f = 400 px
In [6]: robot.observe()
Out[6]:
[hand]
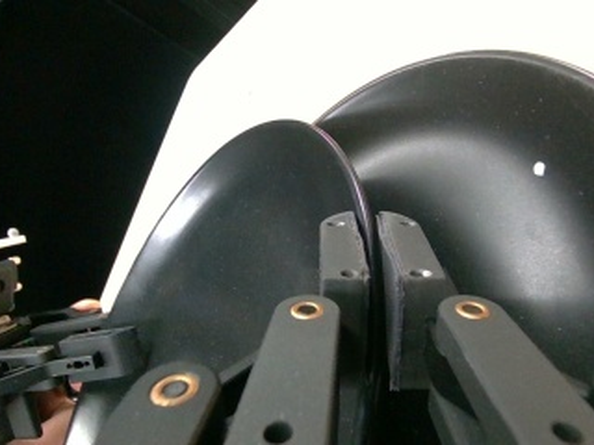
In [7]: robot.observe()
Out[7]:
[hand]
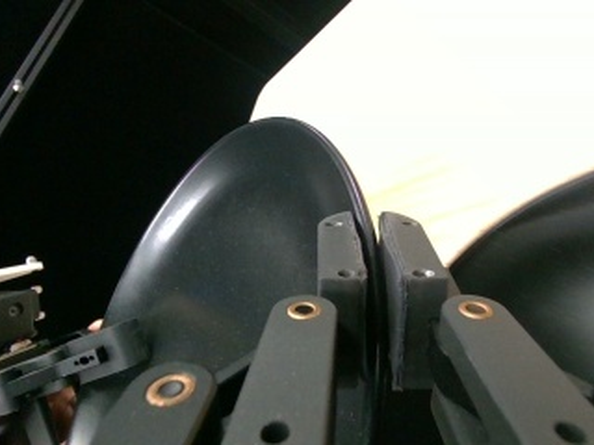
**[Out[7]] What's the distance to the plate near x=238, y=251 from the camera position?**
The plate near x=238, y=251 sits about 20.0cm away.

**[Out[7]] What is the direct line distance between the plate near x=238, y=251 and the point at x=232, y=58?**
Best guess: 128.1cm.

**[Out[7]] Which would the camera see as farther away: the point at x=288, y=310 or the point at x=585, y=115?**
The point at x=585, y=115.

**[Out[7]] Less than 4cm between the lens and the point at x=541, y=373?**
no

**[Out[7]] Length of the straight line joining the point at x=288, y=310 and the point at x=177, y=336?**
It comes to 16.3cm.

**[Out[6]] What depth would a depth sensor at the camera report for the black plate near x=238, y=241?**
Approximately 20.9cm.

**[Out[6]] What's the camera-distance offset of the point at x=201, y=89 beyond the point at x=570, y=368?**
Approximately 54.9cm.

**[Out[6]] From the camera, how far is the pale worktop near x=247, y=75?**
47.2cm, roughly.

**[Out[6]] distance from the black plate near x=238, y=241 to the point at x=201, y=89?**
Looks like 48.7cm.

